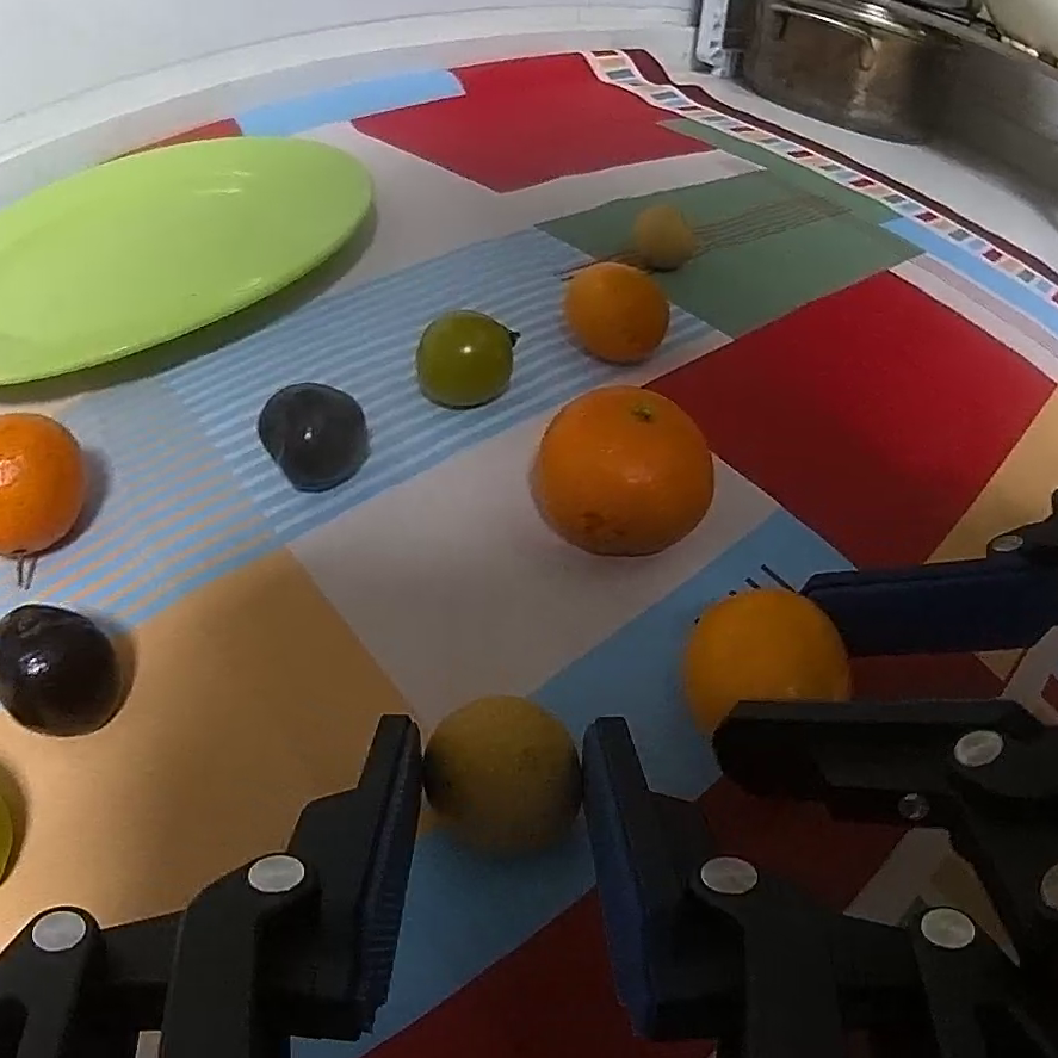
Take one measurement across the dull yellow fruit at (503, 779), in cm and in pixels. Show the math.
True size ≈ 2.8 cm
Opposite edges: (503, 695), (503, 857)
Apparent size = 857 - 695 = 162 px
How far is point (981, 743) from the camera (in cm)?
8.0
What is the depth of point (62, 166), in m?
0.318
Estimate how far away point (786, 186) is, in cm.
35.7
